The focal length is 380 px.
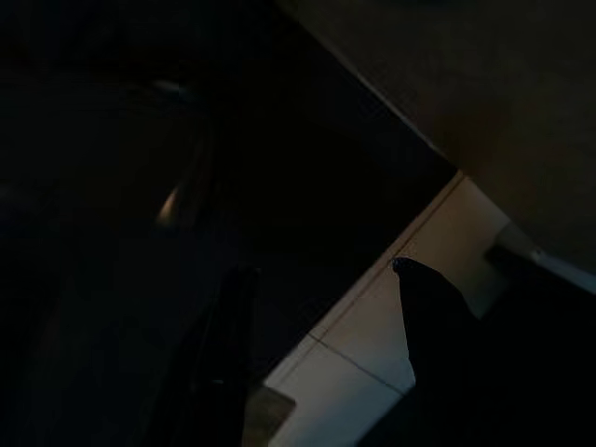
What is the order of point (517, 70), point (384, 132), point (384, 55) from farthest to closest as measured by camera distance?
point (384, 132), point (384, 55), point (517, 70)

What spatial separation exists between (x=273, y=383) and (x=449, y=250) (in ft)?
1.461

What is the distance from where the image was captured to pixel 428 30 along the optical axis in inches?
11.30

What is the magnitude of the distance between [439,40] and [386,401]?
76.3 cm

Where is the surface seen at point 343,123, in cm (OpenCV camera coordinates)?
(7.1, -15.8, 63.1)

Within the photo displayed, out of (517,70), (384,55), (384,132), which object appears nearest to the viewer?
(517,70)

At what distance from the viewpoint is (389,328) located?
2.505 ft

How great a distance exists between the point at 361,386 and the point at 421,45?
701mm

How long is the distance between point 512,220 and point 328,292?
35.3 cm

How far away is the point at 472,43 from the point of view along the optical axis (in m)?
0.265

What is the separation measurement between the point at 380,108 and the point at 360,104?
35 mm

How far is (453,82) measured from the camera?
1.124ft

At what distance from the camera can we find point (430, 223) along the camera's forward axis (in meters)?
0.704

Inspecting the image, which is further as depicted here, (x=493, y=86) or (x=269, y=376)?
(x=269, y=376)

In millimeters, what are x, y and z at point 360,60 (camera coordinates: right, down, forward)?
(76, -201, 479)

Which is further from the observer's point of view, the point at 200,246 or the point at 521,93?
the point at 200,246

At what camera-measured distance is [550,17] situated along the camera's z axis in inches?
7.61

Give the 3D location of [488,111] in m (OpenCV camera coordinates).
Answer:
(0.172, -0.098, 0.346)

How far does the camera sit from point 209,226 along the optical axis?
0.651 m

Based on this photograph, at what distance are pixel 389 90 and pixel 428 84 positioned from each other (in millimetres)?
125

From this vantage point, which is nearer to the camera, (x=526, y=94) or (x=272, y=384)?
(x=526, y=94)

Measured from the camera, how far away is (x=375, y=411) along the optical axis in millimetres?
831

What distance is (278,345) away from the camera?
0.752 meters
